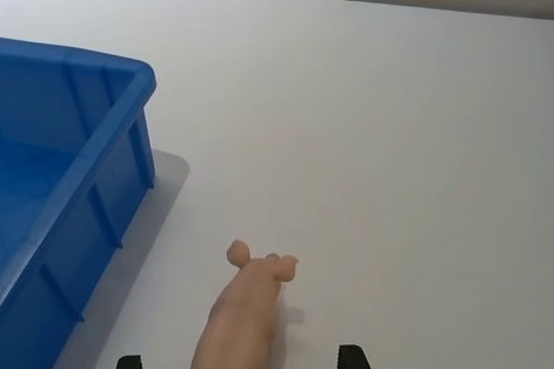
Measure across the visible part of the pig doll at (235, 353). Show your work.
Real span ≈ 2.8 cm
Endpoints: (199, 343), (267, 363)
Span in pixels = sqrt((267 - 199)^2 + (363 - 343)^2) = 71 px
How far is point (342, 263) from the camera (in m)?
0.26
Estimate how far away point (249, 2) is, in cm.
42.1
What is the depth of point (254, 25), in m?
0.40
